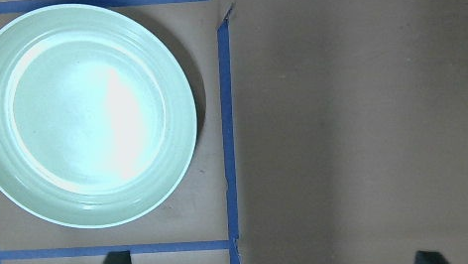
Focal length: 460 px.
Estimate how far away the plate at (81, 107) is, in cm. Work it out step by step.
Real size ≈ 19.8 cm
Opposite edges: (81, 5), (81, 226)
Apparent size = 226 − 5 = 221 px
Distance from the camera = focal length × real size ÷ apparent size = 460 × 19.8 ÷ 221 = 41.2 cm
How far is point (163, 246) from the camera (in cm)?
46.0
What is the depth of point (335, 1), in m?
0.39
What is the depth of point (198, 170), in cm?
43.7
